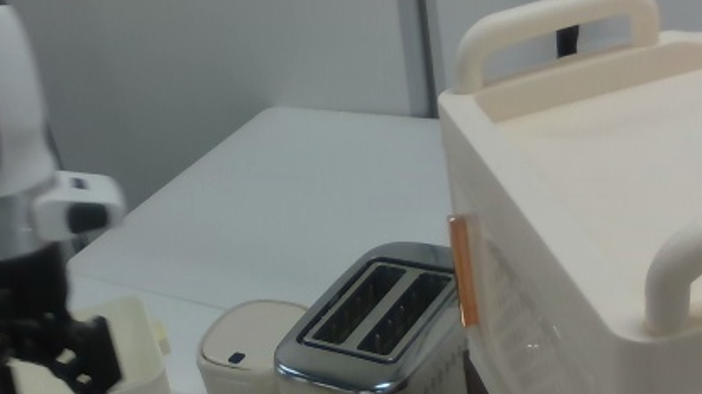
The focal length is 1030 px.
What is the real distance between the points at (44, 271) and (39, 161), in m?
0.085
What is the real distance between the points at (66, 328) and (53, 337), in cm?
1.3
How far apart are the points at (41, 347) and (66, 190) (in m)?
0.129
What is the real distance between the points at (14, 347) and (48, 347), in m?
0.038
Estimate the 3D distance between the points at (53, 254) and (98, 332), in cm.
6.9
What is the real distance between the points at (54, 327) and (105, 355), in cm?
4.5
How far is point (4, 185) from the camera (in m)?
0.727
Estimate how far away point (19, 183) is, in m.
0.733
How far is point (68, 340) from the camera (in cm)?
81.7
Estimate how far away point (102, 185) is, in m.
0.783
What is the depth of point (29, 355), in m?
0.824
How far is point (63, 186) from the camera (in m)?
0.763
